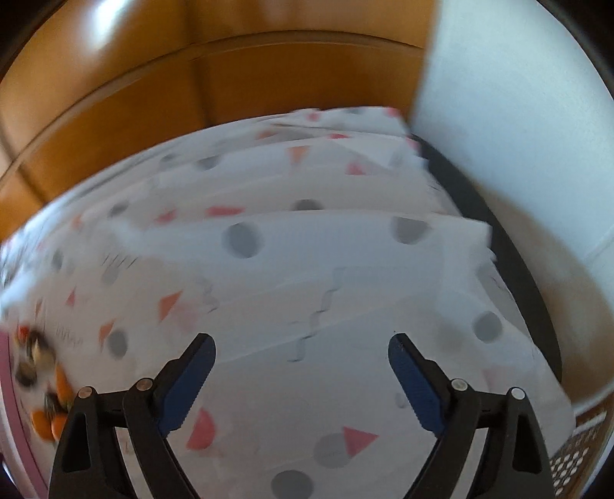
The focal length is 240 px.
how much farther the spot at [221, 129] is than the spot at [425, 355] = 5in.
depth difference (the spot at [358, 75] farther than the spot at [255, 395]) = 5in.
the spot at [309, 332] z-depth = 7in.
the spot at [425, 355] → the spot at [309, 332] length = 4in.
